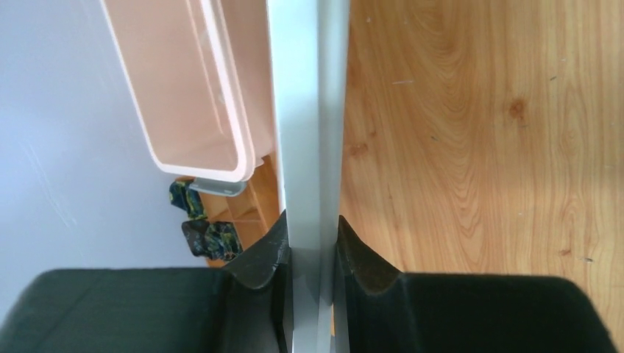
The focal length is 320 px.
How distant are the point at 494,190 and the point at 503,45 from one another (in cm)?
12.6

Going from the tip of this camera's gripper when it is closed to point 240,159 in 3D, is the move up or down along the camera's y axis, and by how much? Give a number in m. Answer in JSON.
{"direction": "up", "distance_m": 0.037}

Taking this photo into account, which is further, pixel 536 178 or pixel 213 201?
pixel 213 201

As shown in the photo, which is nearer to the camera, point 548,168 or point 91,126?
point 548,168

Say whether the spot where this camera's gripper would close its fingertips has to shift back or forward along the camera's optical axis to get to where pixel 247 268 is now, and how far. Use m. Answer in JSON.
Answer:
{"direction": "back", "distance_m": 0.068}

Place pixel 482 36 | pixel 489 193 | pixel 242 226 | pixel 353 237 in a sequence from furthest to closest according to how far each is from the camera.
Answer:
pixel 242 226, pixel 489 193, pixel 482 36, pixel 353 237

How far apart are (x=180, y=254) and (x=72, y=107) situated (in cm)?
33.0

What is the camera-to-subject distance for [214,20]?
246 mm

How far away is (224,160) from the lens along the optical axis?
0.375 metres

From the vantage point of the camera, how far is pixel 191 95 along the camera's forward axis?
1.441ft

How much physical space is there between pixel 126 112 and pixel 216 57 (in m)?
0.431

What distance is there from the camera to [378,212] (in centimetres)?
39.0

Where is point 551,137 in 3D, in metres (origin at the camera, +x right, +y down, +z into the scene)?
(0.186, -0.033, 0.250)

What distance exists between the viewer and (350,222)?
0.428 metres

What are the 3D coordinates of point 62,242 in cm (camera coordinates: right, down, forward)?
(-42.1, 10.3, 51.8)

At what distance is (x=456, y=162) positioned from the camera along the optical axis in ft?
1.007

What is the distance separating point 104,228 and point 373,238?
18.74 inches

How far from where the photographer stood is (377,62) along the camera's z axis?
1.064ft

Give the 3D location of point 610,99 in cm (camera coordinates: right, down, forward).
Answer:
(20.5, -5.6, 22.0)

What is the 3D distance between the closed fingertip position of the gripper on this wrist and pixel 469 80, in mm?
211

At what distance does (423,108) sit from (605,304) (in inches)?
8.94

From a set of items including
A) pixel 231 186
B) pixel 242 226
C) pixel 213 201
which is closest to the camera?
pixel 231 186

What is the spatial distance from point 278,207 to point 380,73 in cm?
25.8

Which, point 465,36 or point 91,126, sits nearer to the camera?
point 465,36

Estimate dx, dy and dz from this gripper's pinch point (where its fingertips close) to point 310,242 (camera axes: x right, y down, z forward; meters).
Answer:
(-0.002, 0.000, -0.054)

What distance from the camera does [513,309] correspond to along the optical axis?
0.031 meters

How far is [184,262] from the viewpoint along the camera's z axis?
663 millimetres
